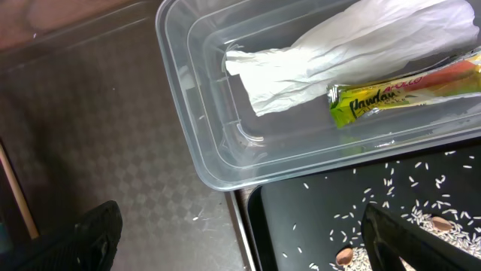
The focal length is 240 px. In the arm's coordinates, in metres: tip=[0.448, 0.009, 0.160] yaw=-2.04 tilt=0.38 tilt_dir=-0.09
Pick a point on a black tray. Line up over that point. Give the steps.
Black tray: at (284, 204)
Where the gripper would land: (253, 181)
Offset right in the picture ≈ 0.025 m
Offset up in the picture ≈ -0.051 m
Picture right, in the arm's axes = (cos(yaw), sin(yaw)) = (cos(-2.04), sin(-2.04)) = (-0.452, -0.892)
Picture up, in the arm's axes = (-sin(yaw), cos(yaw)) = (0.892, -0.452)
Move = offset right · picture right + offset up · picture up = 0.025 · (-0.452, -0.892) + (-0.051) · (0.892, -0.452) = (-0.057, 0.001) m
Target = tip + move = (0.448, 0.009) + (-0.057, 0.001) = (0.391, 0.010) m
Length of the move = √((-0.057)² + 0.001²) = 0.057 m
Lined up to begin with (within 0.02 m)? 0.057 ≥ 0.02, so no
